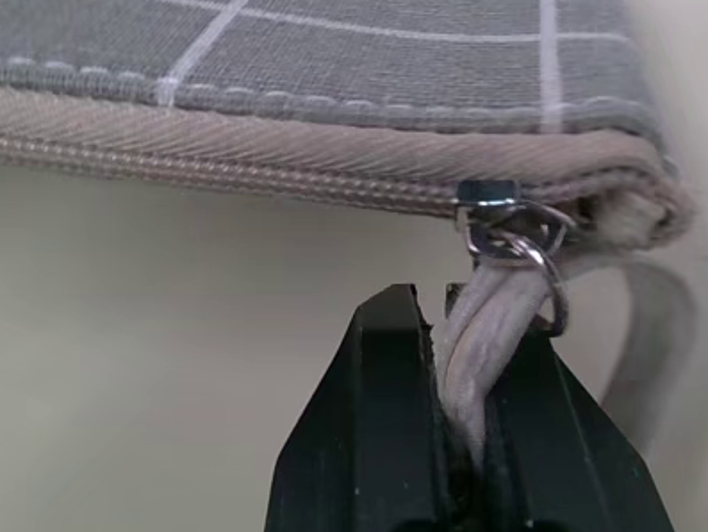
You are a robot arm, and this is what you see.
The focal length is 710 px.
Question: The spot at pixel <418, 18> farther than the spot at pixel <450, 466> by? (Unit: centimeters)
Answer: Roughly 3.1 cm farther from the camera.

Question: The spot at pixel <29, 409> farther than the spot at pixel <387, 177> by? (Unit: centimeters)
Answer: Roughly 4.4 cm farther from the camera.

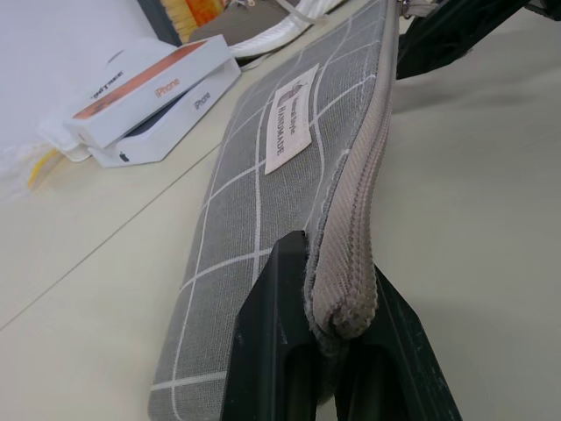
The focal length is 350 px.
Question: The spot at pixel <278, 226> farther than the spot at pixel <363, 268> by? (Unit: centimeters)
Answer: Roughly 5.4 cm farther from the camera.

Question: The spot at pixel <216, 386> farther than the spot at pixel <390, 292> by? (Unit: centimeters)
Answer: Roughly 3.4 cm farther from the camera.

